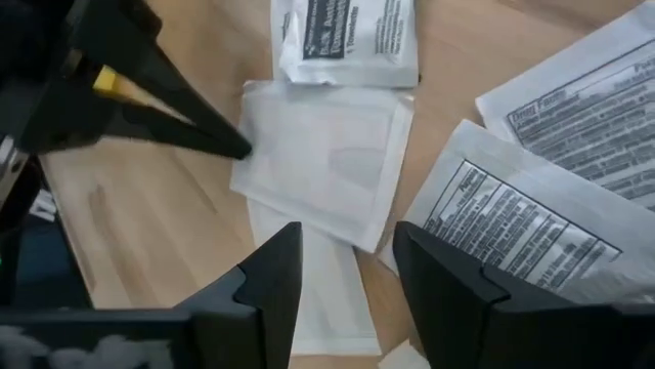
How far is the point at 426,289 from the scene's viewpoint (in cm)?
8.5

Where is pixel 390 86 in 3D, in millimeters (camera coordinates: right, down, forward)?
(21, -31, 108)

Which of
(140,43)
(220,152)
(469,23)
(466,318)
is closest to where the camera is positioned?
(466,318)

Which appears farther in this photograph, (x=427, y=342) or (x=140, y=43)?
(x=140, y=43)

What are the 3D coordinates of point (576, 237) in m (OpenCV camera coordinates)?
(0.059, 0.012, 0.078)

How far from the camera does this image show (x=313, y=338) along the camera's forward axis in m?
0.129

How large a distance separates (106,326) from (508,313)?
5.8 centimetres

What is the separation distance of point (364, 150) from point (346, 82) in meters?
0.025

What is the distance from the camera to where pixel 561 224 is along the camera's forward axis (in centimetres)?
8.0

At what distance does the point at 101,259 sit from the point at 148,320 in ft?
0.923

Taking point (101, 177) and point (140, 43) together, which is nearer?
point (140, 43)

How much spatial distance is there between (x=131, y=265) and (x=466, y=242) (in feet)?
0.730

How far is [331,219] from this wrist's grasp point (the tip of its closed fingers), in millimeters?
16

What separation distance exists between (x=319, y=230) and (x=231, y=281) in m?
0.061

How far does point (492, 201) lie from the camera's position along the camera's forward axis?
0.089 meters

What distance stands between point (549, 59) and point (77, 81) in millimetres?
160

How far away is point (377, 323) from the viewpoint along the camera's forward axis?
4.41 inches

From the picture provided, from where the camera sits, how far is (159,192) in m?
0.203

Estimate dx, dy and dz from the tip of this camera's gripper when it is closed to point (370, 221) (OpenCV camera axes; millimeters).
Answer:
(4, -6, 2)

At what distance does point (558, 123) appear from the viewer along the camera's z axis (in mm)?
80

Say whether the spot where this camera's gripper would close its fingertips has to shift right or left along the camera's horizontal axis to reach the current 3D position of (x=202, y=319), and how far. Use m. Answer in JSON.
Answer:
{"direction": "left", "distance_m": 0.024}

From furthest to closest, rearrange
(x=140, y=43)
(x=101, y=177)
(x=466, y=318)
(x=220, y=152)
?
(x=101, y=177), (x=220, y=152), (x=140, y=43), (x=466, y=318)

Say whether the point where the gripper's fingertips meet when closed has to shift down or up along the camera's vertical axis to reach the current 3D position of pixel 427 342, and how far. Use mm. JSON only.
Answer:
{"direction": "down", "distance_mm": 22}

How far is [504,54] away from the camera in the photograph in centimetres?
8.8

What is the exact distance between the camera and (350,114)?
117mm

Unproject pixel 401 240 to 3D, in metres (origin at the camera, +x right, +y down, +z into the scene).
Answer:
(0.023, 0.017, 0.102)
